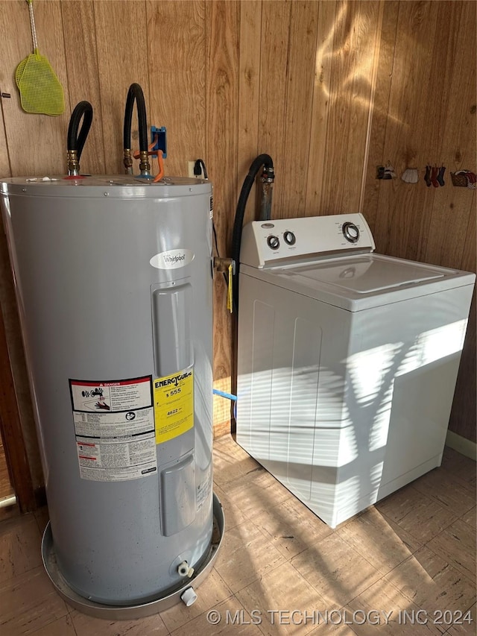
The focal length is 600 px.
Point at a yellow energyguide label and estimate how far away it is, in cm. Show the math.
Pixel: (174, 405)
Edge pixels: (167, 441), (179, 371)
Apparent span = √((179 - 167)² + (441 - 371)²) = 71 px
Actual span ≈ 20.3 cm
Distance = focal length × actual span / apparent span = 600 × 20.3 / 71 = 171.5 cm
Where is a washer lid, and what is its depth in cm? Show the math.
Pixel: (367, 274)
Edge pixels: (293, 274), (443, 274)
Apparent span = 443 - 293 = 150 px
Actual span ≈ 55.1 cm
Distance = focal length × actual span / apparent span = 600 × 55.1 / 150 = 220.4 cm
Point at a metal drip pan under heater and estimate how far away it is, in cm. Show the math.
Pixel: (140, 608)
Edge pixels: (58, 593), (213, 563)
Apparent span = √((213 - 58)² + (593 - 563)²) = 158 px
Actual span ≈ 49.6 cm
Distance = focal length × actual span / apparent span = 600 × 49.6 / 158 = 188.4 cm
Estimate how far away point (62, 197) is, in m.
1.472
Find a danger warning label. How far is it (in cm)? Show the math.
Pixel: (114, 429)
Edge pixels: (108, 381), (121, 480)
Apparent span = √((121 - 108)² + (480 - 381)²) = 100 px
Actual span ≈ 27.9 cm
Distance = focal length × actual span / apparent span = 600 × 27.9 / 100 = 167.4 cm
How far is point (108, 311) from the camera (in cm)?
156.4
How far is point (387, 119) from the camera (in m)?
2.624
